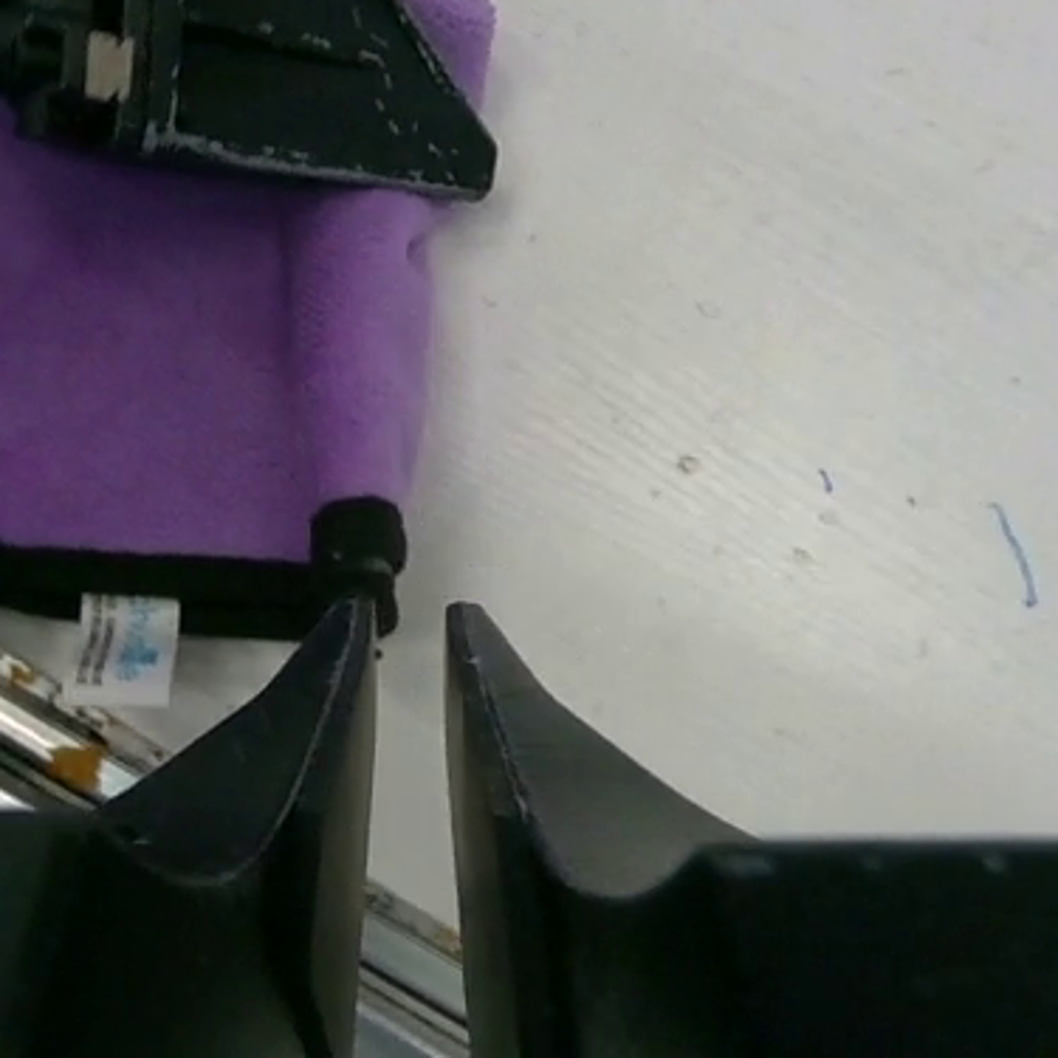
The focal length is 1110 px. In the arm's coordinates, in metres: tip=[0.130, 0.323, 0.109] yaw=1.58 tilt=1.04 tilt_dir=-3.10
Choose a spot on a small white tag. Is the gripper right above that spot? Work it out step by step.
Small white tag: pixel (128, 633)
Going straight down, the gripper lands at: (435, 648)
Offset right in the picture ≈ -0.061 m
Offset up in the picture ≈ 0.003 m
Picture right, in the arm's axes = (cos(yaw), sin(yaw)) = (cos(1.58), sin(1.58)) = (-0.009, 1.000)
Picture up, in the arm's axes = (-sin(yaw), cos(yaw)) = (-1.000, -0.009)
Move = offset right * picture right + offset up * picture up = -0.061 * (-0.009, 1.000) + 0.003 * (-1.000, -0.009) = (-0.002, -0.061) m
New position = tip + move = (0.130, 0.323) + (-0.002, -0.061) = (0.128, 0.262) m
Length of the move = sqrt((-0.002)^2 + (-0.061)^2) = 0.061 m
Lined up (within 0.02 m)? 0.061 >= 0.02, so no
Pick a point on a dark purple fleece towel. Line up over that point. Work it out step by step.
Dark purple fleece towel: pixel (198, 345)
Going straight down, the gripper lands at: (435, 648)
Offset right in the picture ≈ -0.048 m
Offset up in the picture ≈ 0.062 m
Picture right, in the arm's axes = (cos(yaw), sin(yaw)) = (cos(1.58), sin(1.58)) = (-0.009, 1.000)
Picture up, in the arm's axes = (-sin(yaw), cos(yaw)) = (-1.000, -0.009)
Move = offset right * picture right + offset up * picture up = -0.048 * (-0.009, 1.000) + 0.062 * (-1.000, -0.009) = (-0.062, -0.049) m
New position = tip + move = (0.130, 0.323) + (-0.062, -0.049) = (0.068, 0.274) m
Length of the move = sqrt((-0.062)^2 + (-0.049)^2) = 0.079 m
Lined up before the move (within 0.02 m)? 0.079 >= 0.02, so no
